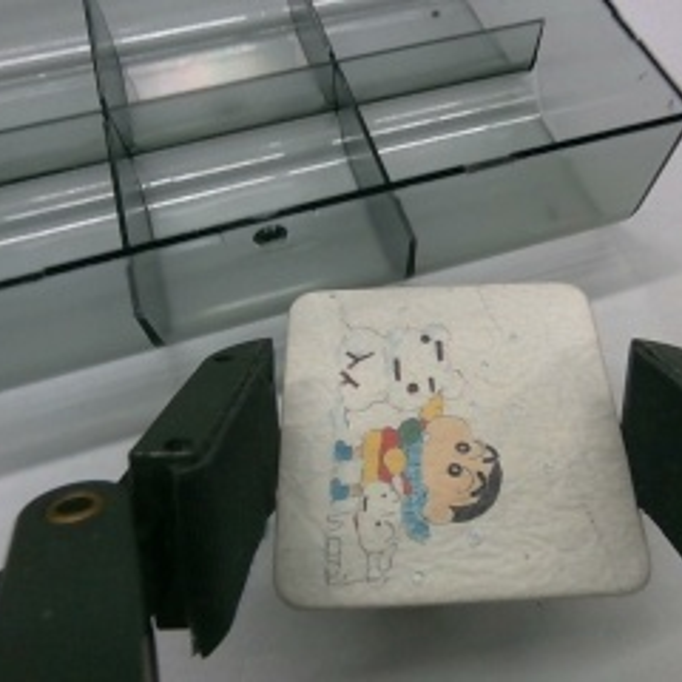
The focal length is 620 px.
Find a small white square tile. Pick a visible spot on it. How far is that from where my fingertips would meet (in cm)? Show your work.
Where the fingertips would meet: at (456, 376), depth ≈ 11.2 cm
Small white square tile: at (456, 495), depth ≈ 8.6 cm
Forward = object depth - fingertip depth = 8.6 - 11.2 = -2.6 cm
Right of the fingertips ≈ -0.3 cm
Down from the fingertips ≈ 1.5 cm
Distance = sqrt(forward^2 + right^2 + down^2) = sqrt((-2.6)^2 + (-0.3)^2 + 1.5^2) = 3.0 cm
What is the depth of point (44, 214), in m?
0.162
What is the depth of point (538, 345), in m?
0.097
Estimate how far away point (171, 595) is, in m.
0.065
